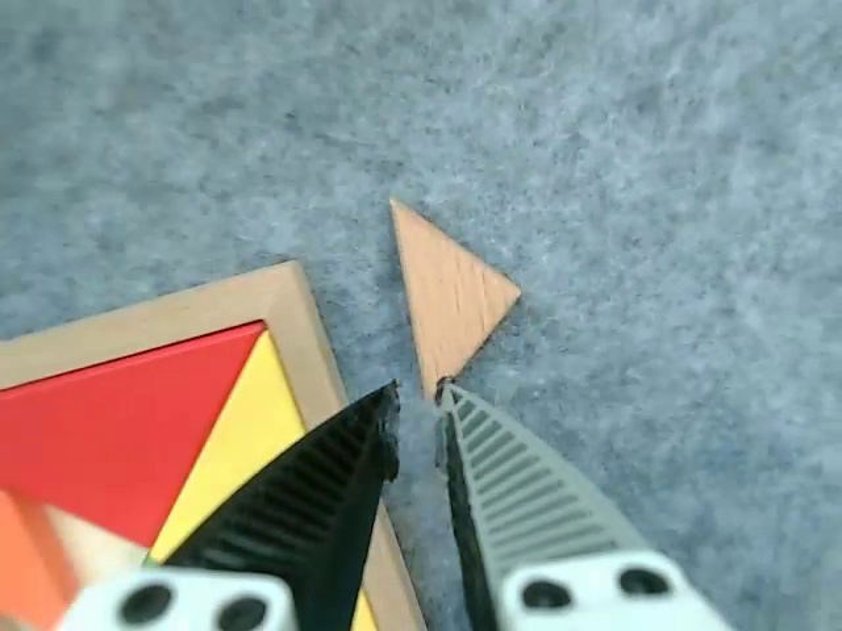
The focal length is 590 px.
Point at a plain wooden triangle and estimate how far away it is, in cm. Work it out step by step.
Pixel: (453, 291)
Edge pixels: (407, 299), (509, 280)
Apparent size = √((509 - 407)² + (299 - 280)²) = 104 px
True size ≈ 2.3 cm
Distance = focal length × true size / apparent size = 590 × 2.3 / 104 = 13.0 cm
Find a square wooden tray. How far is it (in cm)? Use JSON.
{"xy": [296, 327], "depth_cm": 13.3}
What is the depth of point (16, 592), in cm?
15.4
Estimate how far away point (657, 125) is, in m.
0.126
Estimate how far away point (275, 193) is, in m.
0.132
